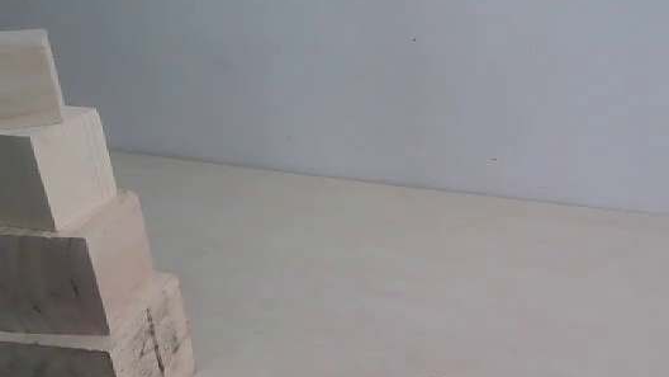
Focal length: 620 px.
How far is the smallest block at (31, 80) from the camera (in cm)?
30.3
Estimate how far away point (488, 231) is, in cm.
62.2
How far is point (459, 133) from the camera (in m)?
0.676
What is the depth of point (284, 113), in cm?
72.2
